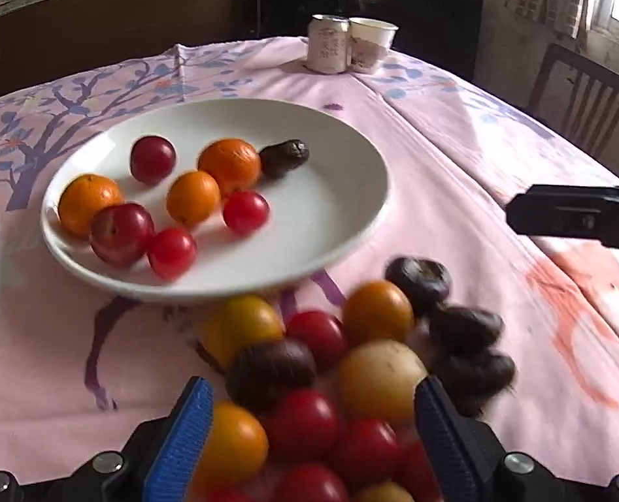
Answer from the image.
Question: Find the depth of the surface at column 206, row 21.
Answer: 111.0 cm

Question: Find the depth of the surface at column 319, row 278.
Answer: 24.8 cm

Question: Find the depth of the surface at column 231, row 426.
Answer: 14.5 cm

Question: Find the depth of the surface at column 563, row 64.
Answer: 80.8 cm

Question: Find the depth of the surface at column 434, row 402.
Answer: 10.0 cm

